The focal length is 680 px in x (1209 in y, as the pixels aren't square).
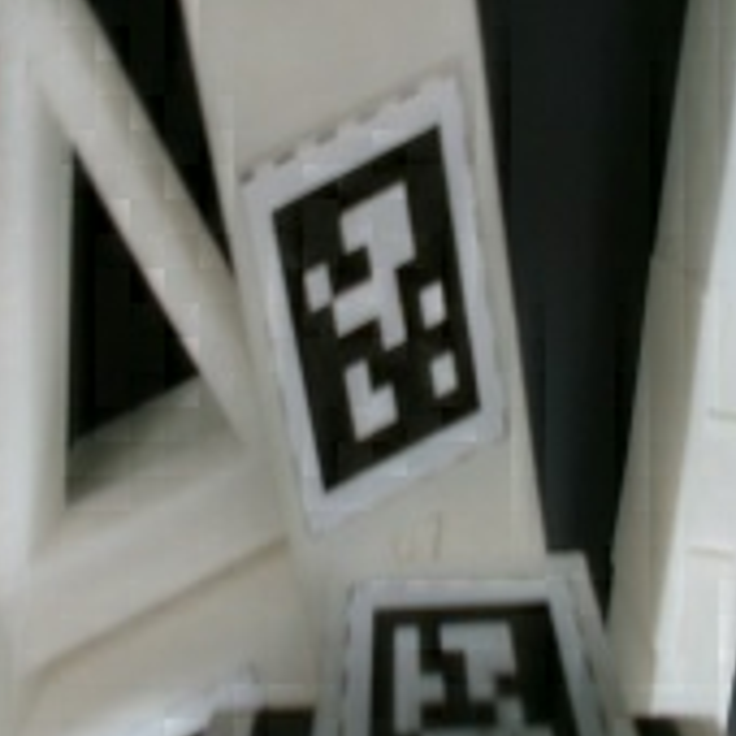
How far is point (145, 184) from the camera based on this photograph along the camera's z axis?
89mm

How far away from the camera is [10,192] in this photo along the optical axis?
3.53 inches

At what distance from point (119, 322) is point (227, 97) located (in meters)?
0.112

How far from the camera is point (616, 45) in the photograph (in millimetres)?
170

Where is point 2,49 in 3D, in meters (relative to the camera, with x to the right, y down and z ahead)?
(-0.044, -0.022, 0.087)

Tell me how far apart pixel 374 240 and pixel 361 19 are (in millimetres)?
14

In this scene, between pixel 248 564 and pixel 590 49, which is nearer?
pixel 248 564

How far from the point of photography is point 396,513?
3.37 inches

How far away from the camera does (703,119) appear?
0.157 metres

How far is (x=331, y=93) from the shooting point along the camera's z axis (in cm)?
7.9

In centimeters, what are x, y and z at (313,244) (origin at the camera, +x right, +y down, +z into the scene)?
(-0.6, -0.8, 8.1)

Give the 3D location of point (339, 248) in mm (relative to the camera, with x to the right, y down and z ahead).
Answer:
(-3, -8, 81)

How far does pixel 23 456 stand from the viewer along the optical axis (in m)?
0.094

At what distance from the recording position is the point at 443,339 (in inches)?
3.25

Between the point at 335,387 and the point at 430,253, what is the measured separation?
1.5cm

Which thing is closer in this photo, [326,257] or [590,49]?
[326,257]

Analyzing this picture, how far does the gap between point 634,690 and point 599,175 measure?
7.7 centimetres

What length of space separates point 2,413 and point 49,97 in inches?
0.95

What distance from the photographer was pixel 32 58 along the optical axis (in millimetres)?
87
